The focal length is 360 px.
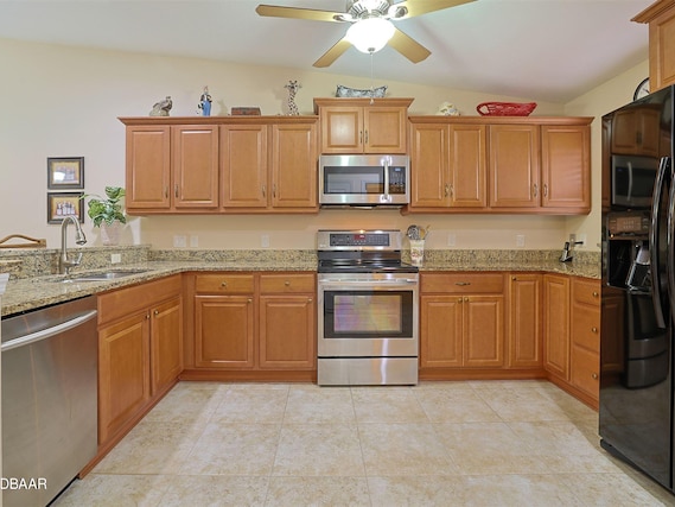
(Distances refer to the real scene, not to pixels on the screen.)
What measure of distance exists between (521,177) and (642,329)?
6.03ft

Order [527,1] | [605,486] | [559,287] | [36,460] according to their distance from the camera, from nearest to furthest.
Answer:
[36,460] → [605,486] → [527,1] → [559,287]

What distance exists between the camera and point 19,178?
3.54 m

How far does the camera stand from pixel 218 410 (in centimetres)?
244

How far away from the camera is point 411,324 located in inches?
114

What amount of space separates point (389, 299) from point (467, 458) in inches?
48.8

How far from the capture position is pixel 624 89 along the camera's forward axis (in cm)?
292

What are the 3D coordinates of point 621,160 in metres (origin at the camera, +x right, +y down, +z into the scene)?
(1.40, -0.46, 1.81)

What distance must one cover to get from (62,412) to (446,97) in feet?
12.3

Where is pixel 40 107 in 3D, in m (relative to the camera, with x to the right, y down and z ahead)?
(-2.96, -1.45, 3.52)

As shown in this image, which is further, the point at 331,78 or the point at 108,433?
the point at 331,78

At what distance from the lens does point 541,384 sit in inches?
115

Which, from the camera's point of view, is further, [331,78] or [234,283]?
[331,78]

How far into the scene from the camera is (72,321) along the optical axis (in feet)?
5.16

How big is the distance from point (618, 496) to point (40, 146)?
5.11 metres

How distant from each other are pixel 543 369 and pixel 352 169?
2.31 meters

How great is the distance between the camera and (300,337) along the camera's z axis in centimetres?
290

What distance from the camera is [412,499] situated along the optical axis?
1614 mm

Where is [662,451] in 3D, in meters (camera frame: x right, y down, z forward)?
(1.44, 0.88, 1.62)

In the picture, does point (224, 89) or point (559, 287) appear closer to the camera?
point (559, 287)

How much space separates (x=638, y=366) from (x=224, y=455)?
211 centimetres

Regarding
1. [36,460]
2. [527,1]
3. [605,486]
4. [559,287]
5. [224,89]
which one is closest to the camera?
[36,460]

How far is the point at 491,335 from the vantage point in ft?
9.74
